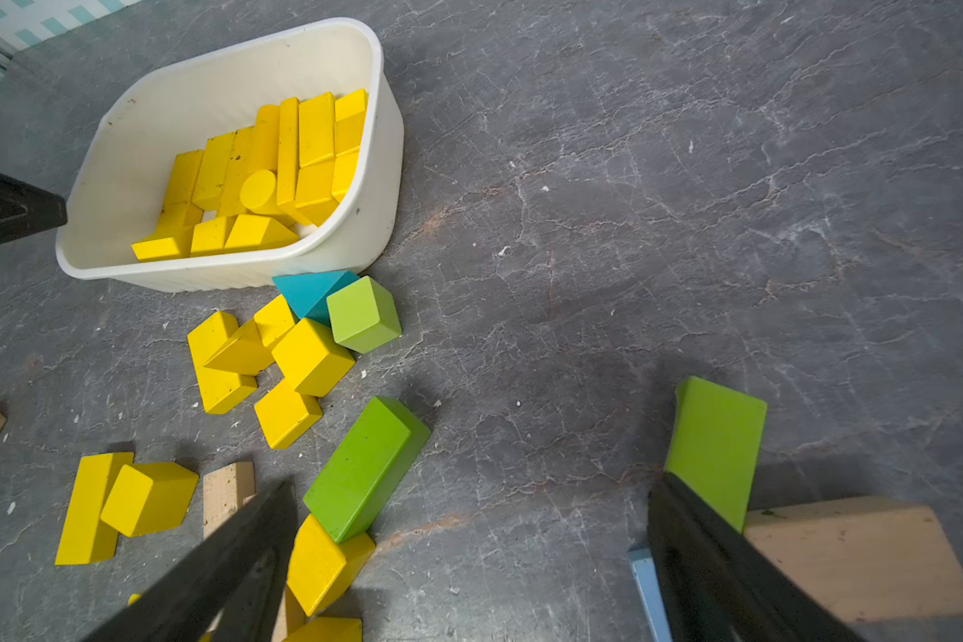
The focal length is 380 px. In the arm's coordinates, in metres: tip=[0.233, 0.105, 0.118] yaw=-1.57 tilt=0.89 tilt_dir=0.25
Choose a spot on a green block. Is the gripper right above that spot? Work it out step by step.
Green block: at (357, 481)
Going straight down, the gripper lands at: (528, 485)
Error right in the image: about -0.082 m
Error up in the image: about 0.001 m
Image right, in the arm's axes = (cos(yaw), sin(yaw)) = (cos(-1.57), sin(-1.57)) = (0.001, -1.000)
Image up, in the arm's axes = (-sin(yaw), cos(yaw)) = (1.000, 0.001)
Move = error right * image right + error up * image up = -0.082 * (0.001, -1.000) + 0.001 * (1.000, 0.001) = (0.001, 0.082) m
New position = tip + move = (0.233, 0.105) + (0.001, 0.082) = (0.234, 0.187) m
Length of the move = sqrt(0.001^2 + 0.082^2) = 0.082 m
Lined up (within 0.02 m)? 0.082 >= 0.02, so no
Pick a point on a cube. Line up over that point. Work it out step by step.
Cube: at (365, 320)
Going straight down, the gripper lands at: (528, 485)
Error right in the image: about -0.085 m
Error up in the image: about 0.079 m
Image right, in the arm's axes = (cos(yaw), sin(yaw)) = (cos(-1.57), sin(-1.57)) = (0.001, -1.000)
Image up, in the arm's axes = (-sin(yaw), cos(yaw)) = (1.000, 0.001)
Move = error right * image right + error up * image up = -0.085 * (0.001, -1.000) + 0.079 * (1.000, 0.001) = (0.079, 0.085) m
New position = tip + move = (0.233, 0.105) + (0.079, 0.085) = (0.312, 0.190) m
Length of the move = sqrt(0.079^2 + 0.085^2) = 0.116 m
Lined up to begin with (within 0.02 m)? 0.116 >= 0.02, so no
